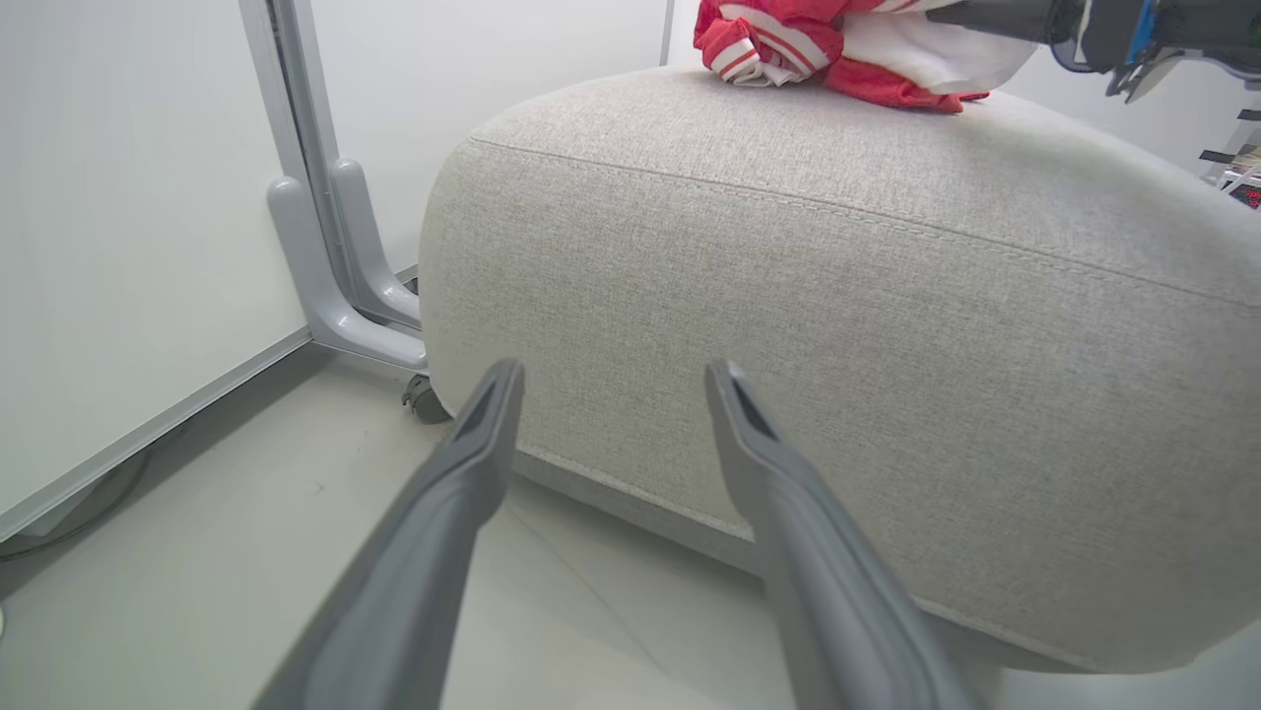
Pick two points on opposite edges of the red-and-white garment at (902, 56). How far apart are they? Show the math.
Physical span: about 19.8 cm
Edge pixels: (702, 56), (1028, 56)
Apparent span = 1028 - 702 = 326 px
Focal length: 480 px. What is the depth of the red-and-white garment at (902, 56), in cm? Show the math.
Depth = focal length * physical span / apparent span = 480 * 19.8 / 326 = 29.2 cm
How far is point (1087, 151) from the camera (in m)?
0.261
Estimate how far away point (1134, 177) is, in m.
0.239
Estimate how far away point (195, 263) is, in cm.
41.2
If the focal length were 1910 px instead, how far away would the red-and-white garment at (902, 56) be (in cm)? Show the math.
Depth = focal length * physical span / apparent span = 1910 * 19.8 / 326 = 116.0 cm
